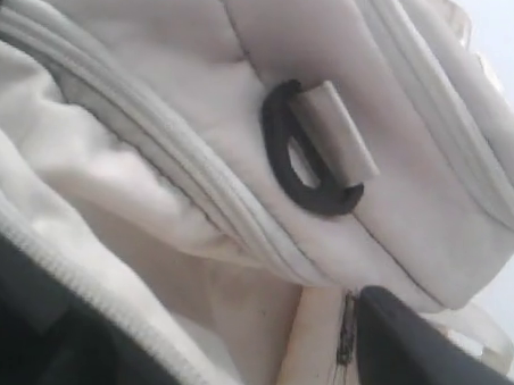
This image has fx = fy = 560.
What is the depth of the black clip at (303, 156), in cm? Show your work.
Physical span ≈ 4.8 cm
Endpoints: (266, 97), (340, 215)
Span in pixels = √((340 − 266)² + (215 − 97)²) = 139 px
Depth = focal length × physical span / span in pixels = 560 × 4.8 / 139 = 19.3 cm
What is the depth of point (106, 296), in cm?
11.1
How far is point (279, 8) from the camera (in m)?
0.163
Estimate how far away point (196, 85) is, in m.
0.169
